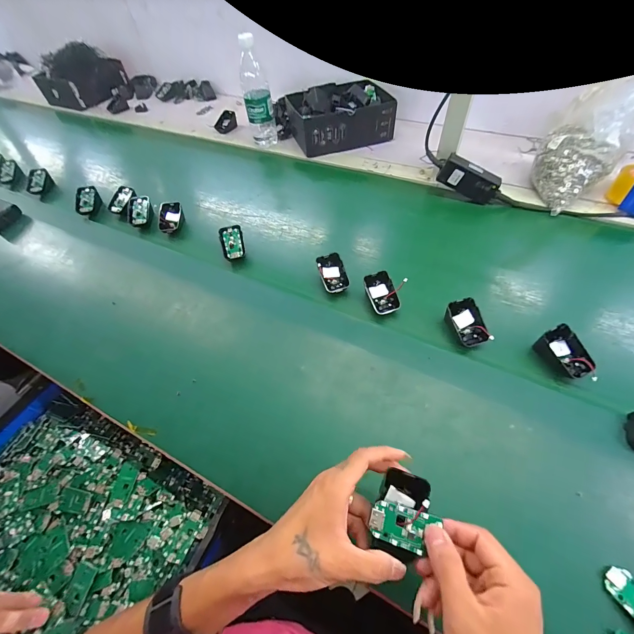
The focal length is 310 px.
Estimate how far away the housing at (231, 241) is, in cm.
60.0
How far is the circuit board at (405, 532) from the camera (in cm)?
27.1
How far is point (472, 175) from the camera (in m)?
0.611
